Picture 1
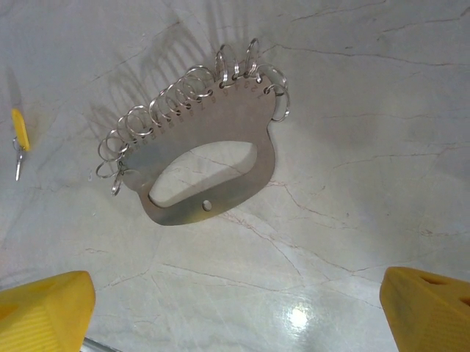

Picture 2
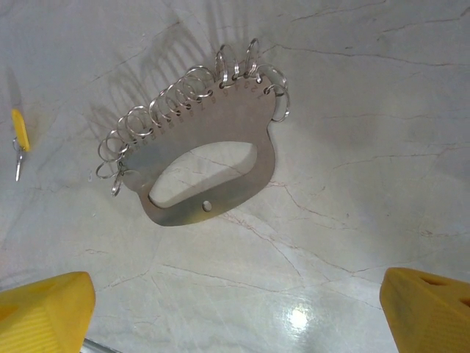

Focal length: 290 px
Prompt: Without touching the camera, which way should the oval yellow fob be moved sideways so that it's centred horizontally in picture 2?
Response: Right

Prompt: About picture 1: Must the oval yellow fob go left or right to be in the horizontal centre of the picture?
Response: Right

